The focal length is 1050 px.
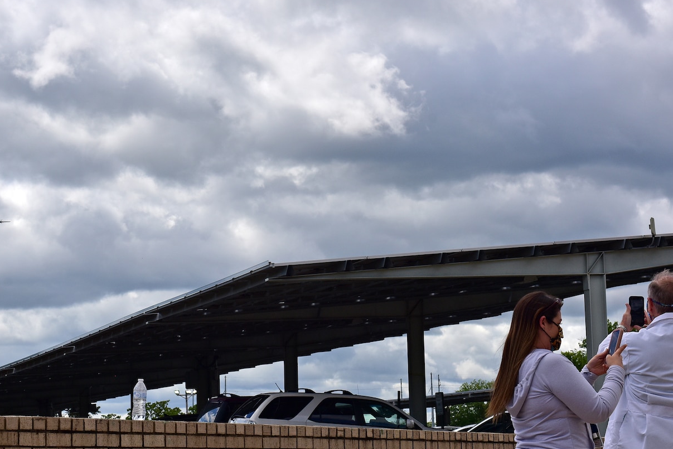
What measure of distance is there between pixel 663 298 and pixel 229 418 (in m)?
12.1

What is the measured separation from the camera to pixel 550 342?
543cm

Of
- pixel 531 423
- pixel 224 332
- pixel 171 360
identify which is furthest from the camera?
pixel 171 360

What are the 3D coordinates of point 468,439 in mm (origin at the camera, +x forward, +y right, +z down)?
(9248, 1154, 1885)

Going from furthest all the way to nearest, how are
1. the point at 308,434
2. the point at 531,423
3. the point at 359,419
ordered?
the point at 359,419 > the point at 308,434 > the point at 531,423

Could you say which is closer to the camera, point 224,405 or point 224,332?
point 224,405

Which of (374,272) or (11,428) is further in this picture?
(374,272)

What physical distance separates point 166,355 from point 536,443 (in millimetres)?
43078

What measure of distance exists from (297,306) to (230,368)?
21.8 m

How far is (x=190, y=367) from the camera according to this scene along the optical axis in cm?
5019

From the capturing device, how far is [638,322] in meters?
5.90

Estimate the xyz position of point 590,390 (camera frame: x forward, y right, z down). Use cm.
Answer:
(509, 121, 79)

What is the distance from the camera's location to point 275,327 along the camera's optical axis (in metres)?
41.1

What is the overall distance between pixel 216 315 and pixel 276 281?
7.76m

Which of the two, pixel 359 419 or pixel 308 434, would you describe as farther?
pixel 359 419

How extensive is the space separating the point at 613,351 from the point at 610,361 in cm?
14

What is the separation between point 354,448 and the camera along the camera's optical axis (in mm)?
7956

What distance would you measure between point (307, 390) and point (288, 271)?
10137mm

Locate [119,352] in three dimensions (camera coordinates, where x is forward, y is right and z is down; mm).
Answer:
(43904, -9212, 5434)

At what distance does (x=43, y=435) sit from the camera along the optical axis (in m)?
5.77

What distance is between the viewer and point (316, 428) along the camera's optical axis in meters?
7.64

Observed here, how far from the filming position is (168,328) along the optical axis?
37325mm

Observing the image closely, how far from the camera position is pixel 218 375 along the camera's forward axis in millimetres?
48861
